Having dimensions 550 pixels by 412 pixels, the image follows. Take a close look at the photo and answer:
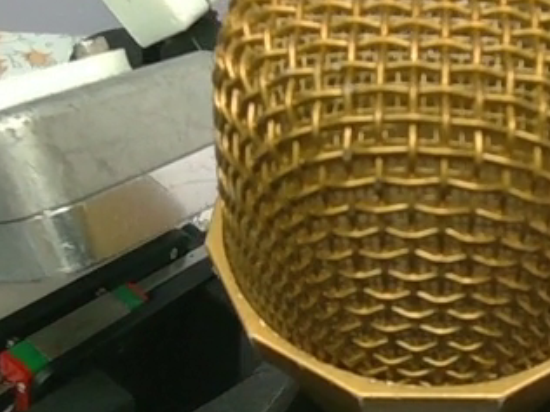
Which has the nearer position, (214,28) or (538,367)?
(538,367)

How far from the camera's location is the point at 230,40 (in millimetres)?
76

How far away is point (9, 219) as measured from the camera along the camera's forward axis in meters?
0.113

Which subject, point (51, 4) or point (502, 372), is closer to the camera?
point (502, 372)

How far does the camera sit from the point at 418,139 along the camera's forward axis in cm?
6.6

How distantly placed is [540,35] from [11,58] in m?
0.556

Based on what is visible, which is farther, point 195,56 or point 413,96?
point 195,56

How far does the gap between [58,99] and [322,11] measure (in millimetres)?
53

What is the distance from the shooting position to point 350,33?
69 mm

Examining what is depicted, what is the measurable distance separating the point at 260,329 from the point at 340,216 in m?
0.021

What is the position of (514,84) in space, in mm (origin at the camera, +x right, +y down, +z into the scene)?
(21, -11, 64)

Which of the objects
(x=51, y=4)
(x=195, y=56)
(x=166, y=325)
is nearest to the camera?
(x=195, y=56)

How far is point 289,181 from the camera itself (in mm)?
71

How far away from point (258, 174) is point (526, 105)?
0.086ft

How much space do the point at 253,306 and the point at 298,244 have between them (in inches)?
0.61

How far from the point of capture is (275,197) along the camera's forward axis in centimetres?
7.3

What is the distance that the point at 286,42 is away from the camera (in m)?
0.071

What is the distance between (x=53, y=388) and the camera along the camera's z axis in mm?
150

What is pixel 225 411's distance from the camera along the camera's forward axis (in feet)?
0.322

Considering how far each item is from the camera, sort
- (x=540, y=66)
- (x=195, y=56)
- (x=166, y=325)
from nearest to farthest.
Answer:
(x=540, y=66) → (x=195, y=56) → (x=166, y=325)

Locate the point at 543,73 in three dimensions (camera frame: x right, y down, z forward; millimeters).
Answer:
(24, -12, 64)

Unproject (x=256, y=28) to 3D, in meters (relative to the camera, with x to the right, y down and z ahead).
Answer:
(-0.001, -0.017, 0.074)
